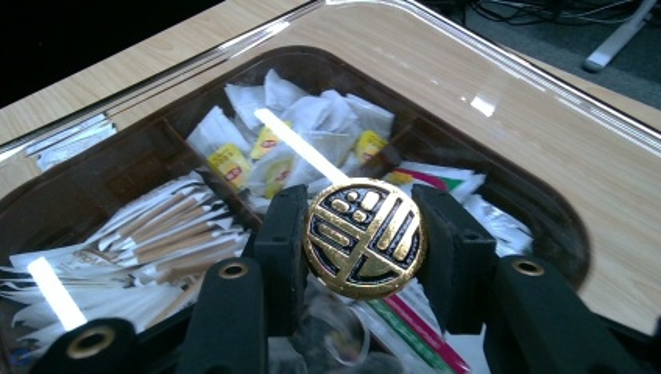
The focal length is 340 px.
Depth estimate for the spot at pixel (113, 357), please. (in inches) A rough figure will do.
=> 2
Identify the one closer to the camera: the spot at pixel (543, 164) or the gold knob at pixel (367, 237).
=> gold knob at pixel (367, 237)
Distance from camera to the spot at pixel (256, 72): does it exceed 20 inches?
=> No
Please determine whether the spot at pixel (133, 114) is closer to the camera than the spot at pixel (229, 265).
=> No
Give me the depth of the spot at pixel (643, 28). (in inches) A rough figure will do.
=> 58
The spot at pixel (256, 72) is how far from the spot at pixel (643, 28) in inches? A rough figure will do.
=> 77
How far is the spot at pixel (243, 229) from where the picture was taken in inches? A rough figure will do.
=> 8
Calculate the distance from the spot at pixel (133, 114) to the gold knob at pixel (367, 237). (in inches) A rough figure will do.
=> 12
